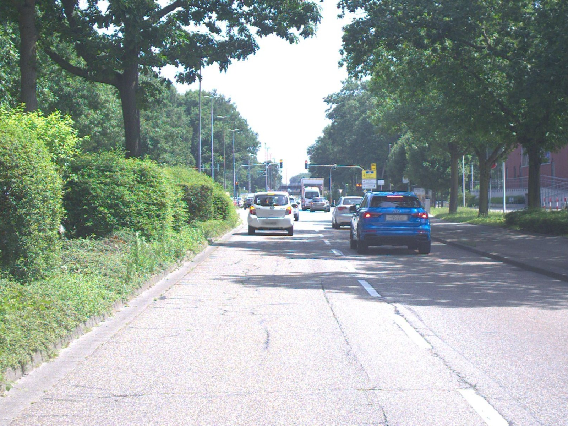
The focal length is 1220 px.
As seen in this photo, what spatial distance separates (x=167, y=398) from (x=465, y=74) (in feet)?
110

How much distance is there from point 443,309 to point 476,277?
621cm

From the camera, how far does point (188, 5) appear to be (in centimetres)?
3506

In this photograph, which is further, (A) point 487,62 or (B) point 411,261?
(A) point 487,62

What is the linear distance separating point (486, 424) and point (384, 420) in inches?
26.6

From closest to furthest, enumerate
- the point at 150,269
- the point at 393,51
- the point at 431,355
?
1. the point at 431,355
2. the point at 150,269
3. the point at 393,51

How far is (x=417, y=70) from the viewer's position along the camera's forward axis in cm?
4124

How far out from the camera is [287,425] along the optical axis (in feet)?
26.4

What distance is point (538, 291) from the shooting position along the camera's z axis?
1964cm

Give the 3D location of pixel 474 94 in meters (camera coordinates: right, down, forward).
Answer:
(6.90, -4.27, 44.16)

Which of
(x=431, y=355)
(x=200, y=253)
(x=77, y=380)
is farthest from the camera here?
(x=200, y=253)

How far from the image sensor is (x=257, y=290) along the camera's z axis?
1895 centimetres

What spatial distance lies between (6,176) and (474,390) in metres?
5.40

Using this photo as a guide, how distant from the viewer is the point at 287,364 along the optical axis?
35.7ft

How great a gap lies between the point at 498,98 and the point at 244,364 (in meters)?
33.2

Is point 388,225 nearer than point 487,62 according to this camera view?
Yes

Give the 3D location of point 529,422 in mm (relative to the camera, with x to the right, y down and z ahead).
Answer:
(1675, 1420, 8317)

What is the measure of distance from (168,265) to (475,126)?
29548 mm

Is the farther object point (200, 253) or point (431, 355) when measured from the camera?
point (200, 253)

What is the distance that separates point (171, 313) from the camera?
15.1 metres

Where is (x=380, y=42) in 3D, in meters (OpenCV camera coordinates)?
(2.67, -4.72, 33.86)

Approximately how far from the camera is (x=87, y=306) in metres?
12.6

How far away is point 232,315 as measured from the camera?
14.9m
